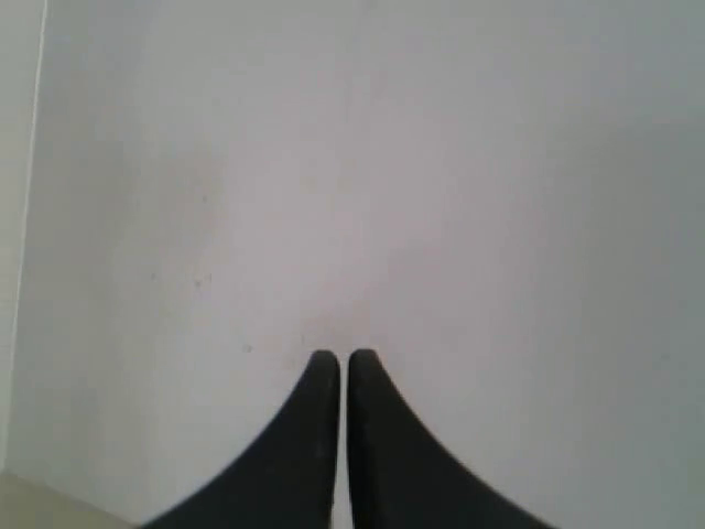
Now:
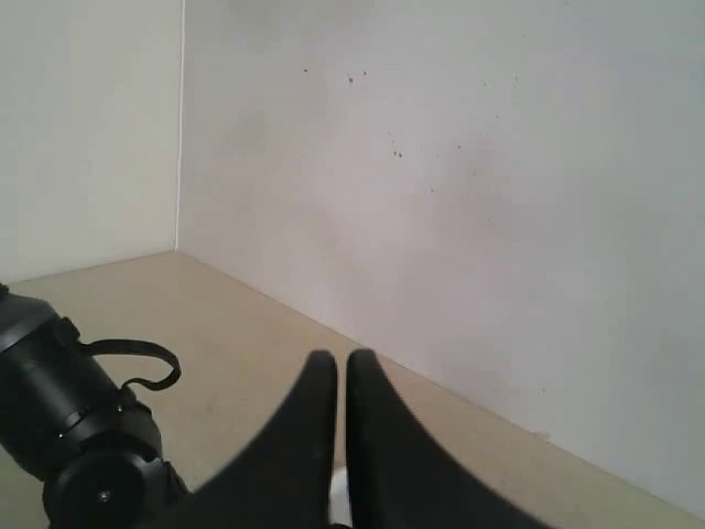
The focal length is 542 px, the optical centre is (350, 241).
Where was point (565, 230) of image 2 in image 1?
hidden
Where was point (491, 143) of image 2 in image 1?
[332, 337]
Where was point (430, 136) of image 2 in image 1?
[277, 333]
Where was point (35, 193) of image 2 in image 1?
out of view
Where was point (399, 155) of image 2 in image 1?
[249, 353]
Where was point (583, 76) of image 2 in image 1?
[398, 278]
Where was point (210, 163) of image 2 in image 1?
[46, 375]
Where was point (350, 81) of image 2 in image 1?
[197, 284]
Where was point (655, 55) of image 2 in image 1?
[449, 261]
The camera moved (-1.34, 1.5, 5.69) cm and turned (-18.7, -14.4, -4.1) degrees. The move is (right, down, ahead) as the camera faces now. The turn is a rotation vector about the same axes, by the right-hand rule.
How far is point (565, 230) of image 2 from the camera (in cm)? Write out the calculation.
In image 1: hidden, so can't triangulate
Estimated depth ≈ 66.3 cm
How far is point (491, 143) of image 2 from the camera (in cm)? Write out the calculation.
In image 1: (332, 337)
Lens distortion: small
Corrected for the turn = (332, 337) rotated by (18.7, 14.4, 4.1) degrees = (471, 161)
Parallax in x = 471 - 491 = -20 px
Pixels from centre = 471 - 350 = 121 px
Depth = (focal length * move right - pixels from centre * move ahead) / parallax = (542 * (-1.34) - 121 * 5.69) / (-20) = (-726.28 - 688.49) / (-20) = -1414.77 / (-20) = 70.7 cm
